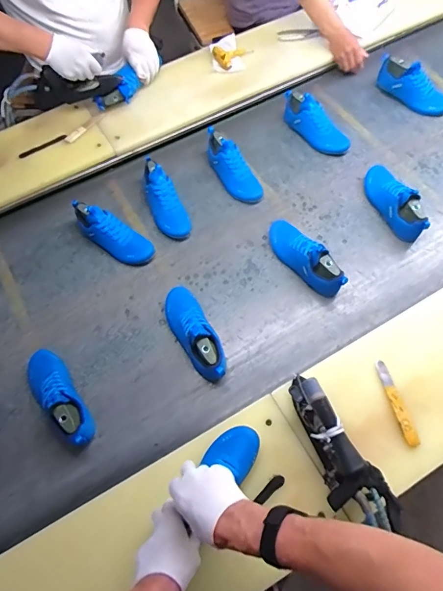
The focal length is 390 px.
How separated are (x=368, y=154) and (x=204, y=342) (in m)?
0.726

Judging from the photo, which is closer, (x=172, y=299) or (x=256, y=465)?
(x=256, y=465)

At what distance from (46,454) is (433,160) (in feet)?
4.029

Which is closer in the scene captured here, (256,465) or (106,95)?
(256,465)

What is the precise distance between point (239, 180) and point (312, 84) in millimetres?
490

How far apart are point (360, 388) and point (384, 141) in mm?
761

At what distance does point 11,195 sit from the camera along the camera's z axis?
103.8 cm

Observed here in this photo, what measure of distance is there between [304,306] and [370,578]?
611mm

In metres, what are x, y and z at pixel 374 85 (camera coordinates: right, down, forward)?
(0.491, -0.674, 1.251)

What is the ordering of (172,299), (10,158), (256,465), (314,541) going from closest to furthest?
(314,541) → (256,465) → (172,299) → (10,158)

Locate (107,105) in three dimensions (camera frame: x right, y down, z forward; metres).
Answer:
(-0.329, -0.549, 1.127)

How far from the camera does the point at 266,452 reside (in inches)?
29.05

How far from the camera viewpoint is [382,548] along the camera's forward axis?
0.365 meters

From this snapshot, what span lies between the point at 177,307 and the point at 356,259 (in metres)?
0.450

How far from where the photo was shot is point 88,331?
0.908m

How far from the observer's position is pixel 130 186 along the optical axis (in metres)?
1.062

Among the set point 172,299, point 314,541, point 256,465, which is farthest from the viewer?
point 172,299

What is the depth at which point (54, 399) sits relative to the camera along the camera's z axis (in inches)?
29.97

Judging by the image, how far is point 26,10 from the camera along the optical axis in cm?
116.9

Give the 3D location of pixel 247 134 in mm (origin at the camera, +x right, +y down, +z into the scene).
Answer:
(77, -482, 1167)

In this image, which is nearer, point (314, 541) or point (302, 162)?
point (314, 541)

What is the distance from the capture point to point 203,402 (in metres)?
0.829

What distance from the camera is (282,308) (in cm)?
91.5
